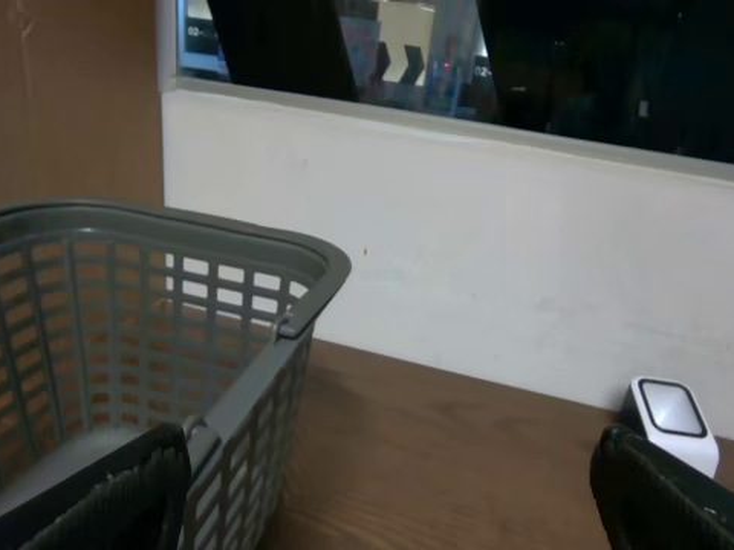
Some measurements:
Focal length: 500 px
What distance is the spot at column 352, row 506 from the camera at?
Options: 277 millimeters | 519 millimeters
519 millimeters
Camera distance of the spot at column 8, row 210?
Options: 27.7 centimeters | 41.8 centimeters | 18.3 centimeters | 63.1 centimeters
41.8 centimeters
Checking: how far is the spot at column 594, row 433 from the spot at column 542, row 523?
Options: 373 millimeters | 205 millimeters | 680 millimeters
205 millimeters
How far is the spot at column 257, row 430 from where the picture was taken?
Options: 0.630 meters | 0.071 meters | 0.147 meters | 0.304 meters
0.304 meters
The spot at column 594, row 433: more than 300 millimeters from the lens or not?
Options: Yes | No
Yes
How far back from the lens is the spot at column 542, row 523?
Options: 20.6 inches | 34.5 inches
20.6 inches
